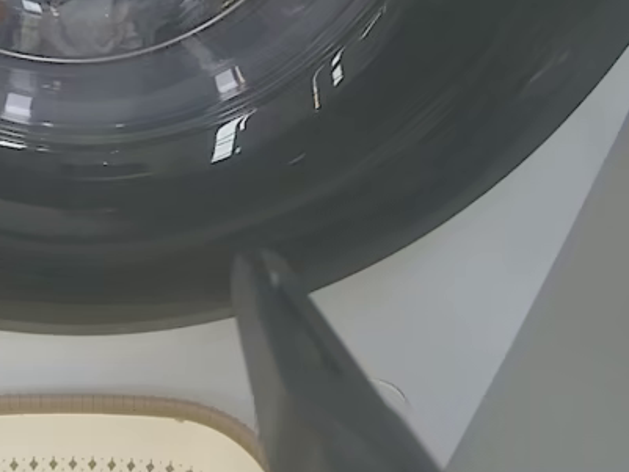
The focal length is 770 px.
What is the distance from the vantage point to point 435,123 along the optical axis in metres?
0.34

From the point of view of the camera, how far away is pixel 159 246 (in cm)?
34.5

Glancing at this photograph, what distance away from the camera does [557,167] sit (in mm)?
434

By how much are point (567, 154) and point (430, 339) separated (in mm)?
137

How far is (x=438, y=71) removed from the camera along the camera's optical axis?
33.0 cm

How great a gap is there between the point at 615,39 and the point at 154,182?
7.66 inches

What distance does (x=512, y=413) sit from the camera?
691 millimetres

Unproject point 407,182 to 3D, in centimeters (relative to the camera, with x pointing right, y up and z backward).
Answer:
(3.8, 2.3, -34.6)

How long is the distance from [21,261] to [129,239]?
0.05 meters

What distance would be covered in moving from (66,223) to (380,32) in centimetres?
16.0

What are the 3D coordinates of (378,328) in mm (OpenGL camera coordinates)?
(35, -53, -479)

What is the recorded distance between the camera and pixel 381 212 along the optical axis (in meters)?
0.35

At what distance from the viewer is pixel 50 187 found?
0.33m

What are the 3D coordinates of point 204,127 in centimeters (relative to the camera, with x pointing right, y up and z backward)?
(-5.0, 5.0, -35.7)

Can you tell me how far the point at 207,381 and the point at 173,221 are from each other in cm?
15.7

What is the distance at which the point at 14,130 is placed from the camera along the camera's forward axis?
0.34 m

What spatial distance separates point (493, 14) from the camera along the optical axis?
31.9 cm
